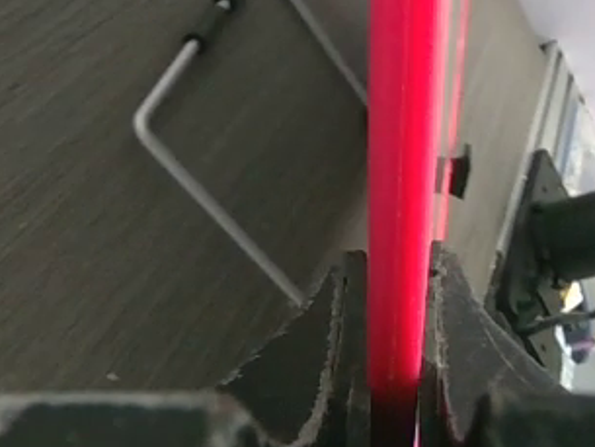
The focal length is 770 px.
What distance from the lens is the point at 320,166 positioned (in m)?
0.373

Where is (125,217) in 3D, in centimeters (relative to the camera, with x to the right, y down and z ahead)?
(-5.7, -0.2, 27.1)

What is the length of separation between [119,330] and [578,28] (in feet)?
2.155

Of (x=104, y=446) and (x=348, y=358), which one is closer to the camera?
(x=104, y=446)

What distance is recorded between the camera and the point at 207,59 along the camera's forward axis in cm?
32.5

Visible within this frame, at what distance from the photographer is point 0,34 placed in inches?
9.81

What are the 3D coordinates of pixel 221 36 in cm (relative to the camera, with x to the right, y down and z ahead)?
(-3.2, -8.2, 33.7)

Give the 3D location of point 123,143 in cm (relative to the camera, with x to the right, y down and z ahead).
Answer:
(-6.0, -2.8, 27.8)

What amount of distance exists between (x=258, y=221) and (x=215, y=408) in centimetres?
28.9

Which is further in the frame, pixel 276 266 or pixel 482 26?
pixel 482 26

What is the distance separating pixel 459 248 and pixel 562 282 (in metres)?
0.135

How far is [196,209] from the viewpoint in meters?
0.299

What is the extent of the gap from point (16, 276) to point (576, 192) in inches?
22.92

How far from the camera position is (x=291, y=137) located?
35.9 cm

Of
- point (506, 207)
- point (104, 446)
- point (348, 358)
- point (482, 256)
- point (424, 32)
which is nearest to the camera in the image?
point (104, 446)

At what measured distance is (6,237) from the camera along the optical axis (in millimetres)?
235

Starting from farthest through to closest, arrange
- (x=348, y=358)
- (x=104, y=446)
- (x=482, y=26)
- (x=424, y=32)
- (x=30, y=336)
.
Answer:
(x=482, y=26)
(x=30, y=336)
(x=348, y=358)
(x=424, y=32)
(x=104, y=446)

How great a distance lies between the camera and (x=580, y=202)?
0.543m

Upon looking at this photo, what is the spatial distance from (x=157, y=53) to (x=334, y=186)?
0.115m

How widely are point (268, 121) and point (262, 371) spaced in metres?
0.266

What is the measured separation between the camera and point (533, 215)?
561 millimetres

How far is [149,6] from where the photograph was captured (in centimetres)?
30.5

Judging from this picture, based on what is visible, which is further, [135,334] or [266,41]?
[266,41]
